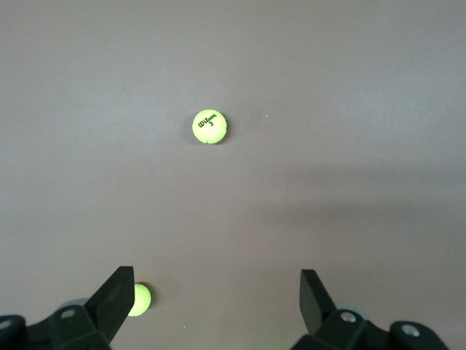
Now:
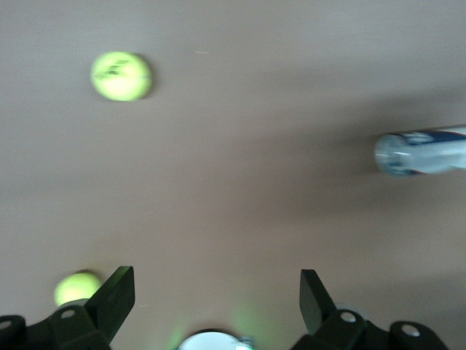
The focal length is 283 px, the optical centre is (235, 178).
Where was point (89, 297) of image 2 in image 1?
[143, 305]
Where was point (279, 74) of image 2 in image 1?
[322, 136]
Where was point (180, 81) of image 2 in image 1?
[248, 134]
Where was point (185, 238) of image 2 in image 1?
[232, 264]
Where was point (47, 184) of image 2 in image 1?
[133, 202]
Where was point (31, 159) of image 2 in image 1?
[127, 181]
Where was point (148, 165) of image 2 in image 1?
[213, 195]
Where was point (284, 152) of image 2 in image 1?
[322, 196]
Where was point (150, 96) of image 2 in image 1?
[224, 143]
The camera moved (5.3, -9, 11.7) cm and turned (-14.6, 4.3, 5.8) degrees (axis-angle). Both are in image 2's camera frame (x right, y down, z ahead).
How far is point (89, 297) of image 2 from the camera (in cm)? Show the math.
In image 1: (143, 305)
Lens distortion: small
Corrected for the turn = (143, 305) rotated by (14.6, -4.3, -5.8) degrees = (136, 237)
Shift in y = 237 − 297 = -60 px
Pixels from centre = 237 − 178 = 59 px
Depth = (focal length × move down − pixels from centre × move ahead) ÷ shift = (283 × (-9) − 59 × 11.7) ÷ (-60) = (-2547 − 690.3) ÷ (-60) = -3237.3 ÷ (-60) = 54.0 cm
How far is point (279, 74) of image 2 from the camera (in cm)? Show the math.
In image 1: (322, 136)
Lens distortion: small
Corrected for the turn = (322, 136) rotated by (14.6, -4.3, -5.8) degrees = (296, 51)
Shift in y = 51 − 74 = -23 px
Pixels from centre = 51 − 178 = -127 px
Depth = (focal length × move down − pixels from centre × move ahead) ÷ shift = (283 × (-9) − (-127) × 11.7) ÷ (-23) = (-2547 − (-1485.9)) ÷ (-23) = -1061.1 ÷ (-23) = 46.1 cm
